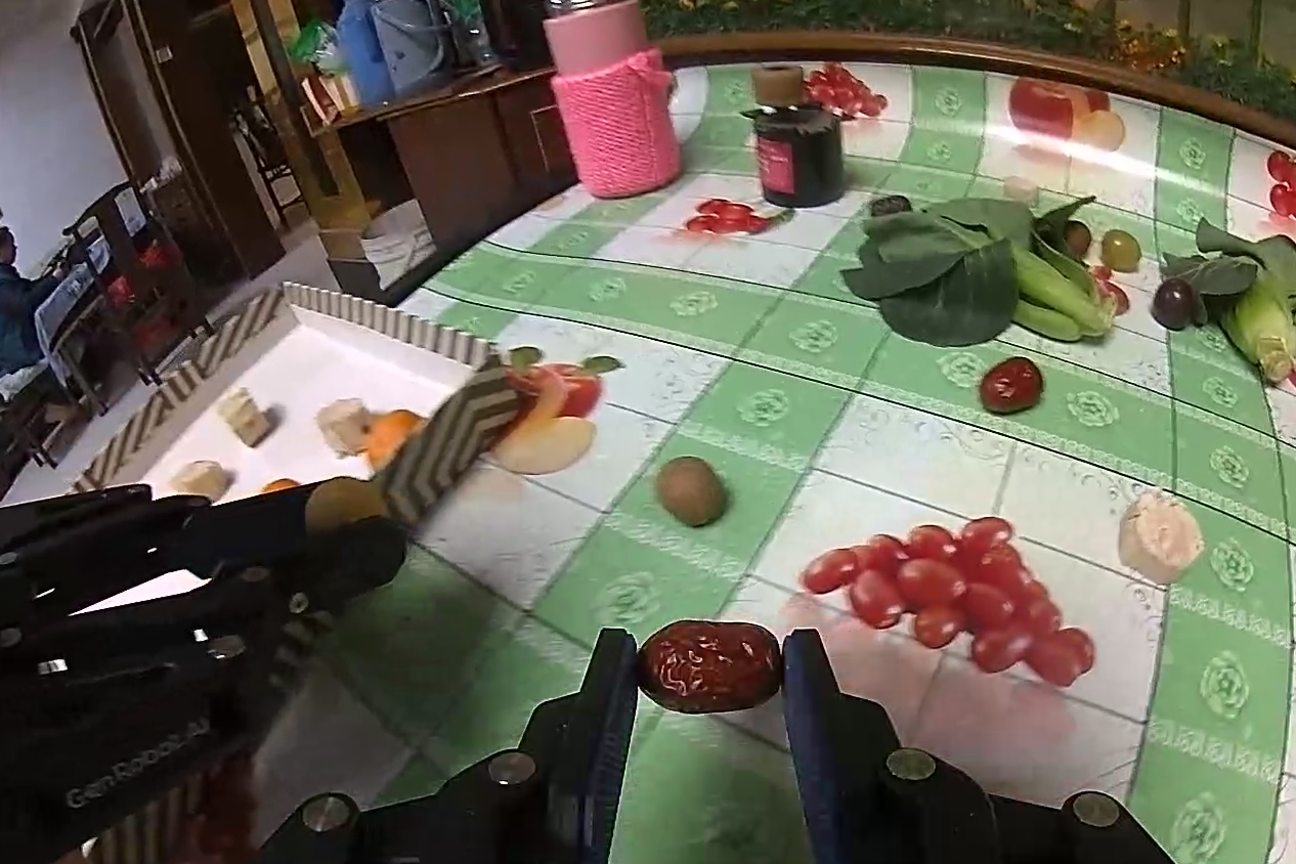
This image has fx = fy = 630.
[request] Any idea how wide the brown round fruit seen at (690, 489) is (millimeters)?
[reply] Looks like 21 millimeters.
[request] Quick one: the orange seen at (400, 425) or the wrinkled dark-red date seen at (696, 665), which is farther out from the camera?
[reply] Looks like the orange.
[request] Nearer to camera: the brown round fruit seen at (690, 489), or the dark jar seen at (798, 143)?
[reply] I'd say the brown round fruit.
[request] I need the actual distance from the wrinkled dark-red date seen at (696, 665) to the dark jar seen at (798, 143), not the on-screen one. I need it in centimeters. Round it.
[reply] approx 33 centimeters
